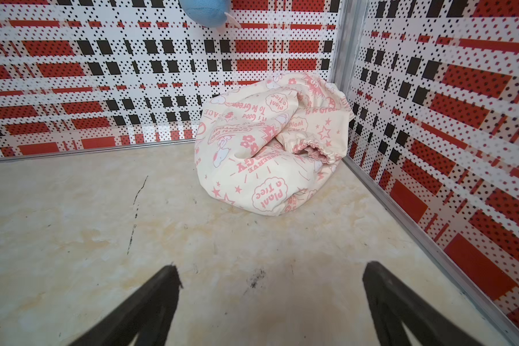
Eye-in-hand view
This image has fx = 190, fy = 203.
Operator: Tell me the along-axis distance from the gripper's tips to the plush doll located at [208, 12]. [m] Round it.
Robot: 0.28
